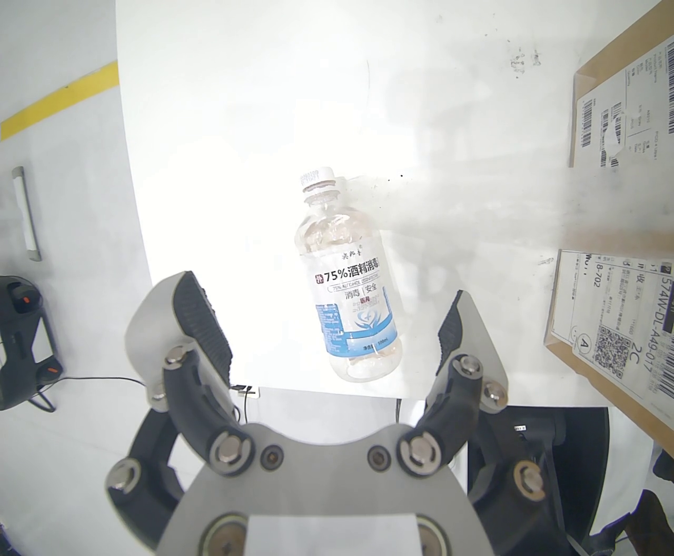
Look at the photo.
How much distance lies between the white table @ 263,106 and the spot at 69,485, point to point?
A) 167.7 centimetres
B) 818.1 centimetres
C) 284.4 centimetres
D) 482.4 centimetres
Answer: C
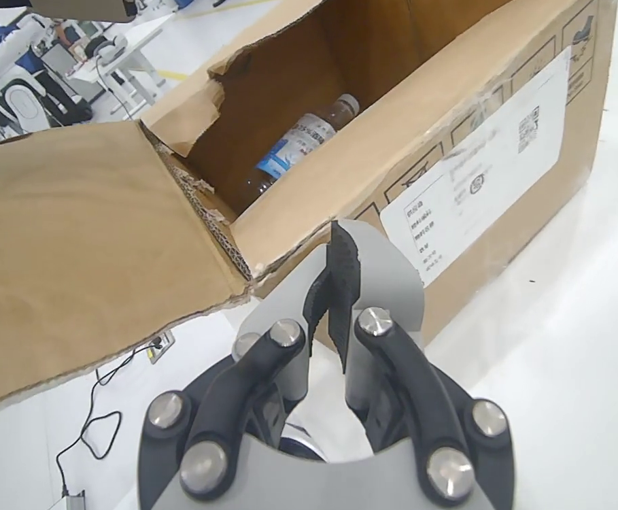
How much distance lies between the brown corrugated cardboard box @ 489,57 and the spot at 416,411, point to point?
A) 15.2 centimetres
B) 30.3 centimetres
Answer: A
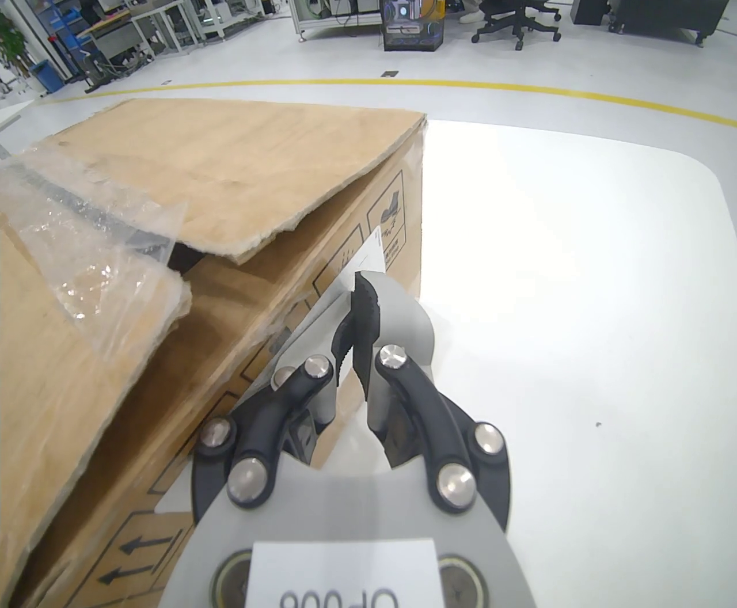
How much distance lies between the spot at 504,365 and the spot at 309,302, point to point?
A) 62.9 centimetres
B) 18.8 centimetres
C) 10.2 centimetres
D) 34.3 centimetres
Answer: B
